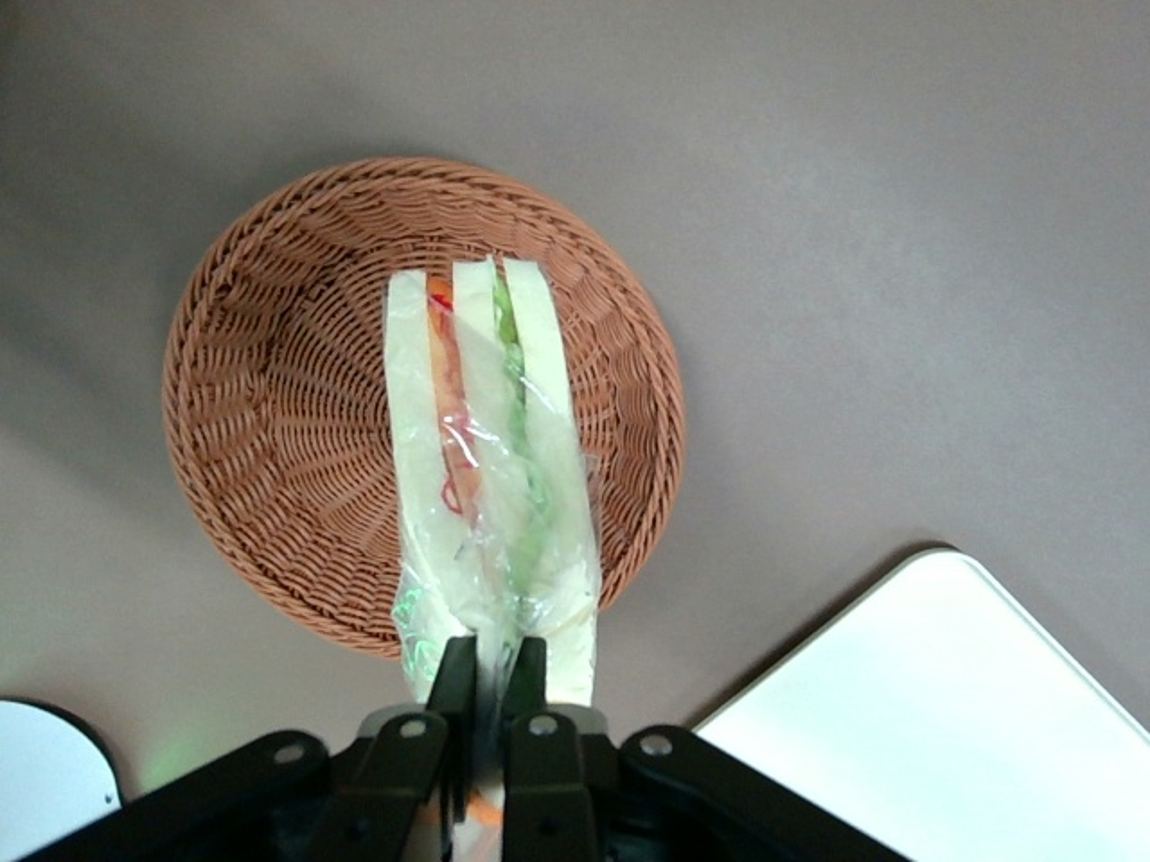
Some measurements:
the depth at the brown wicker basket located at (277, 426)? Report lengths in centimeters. 43.7 cm
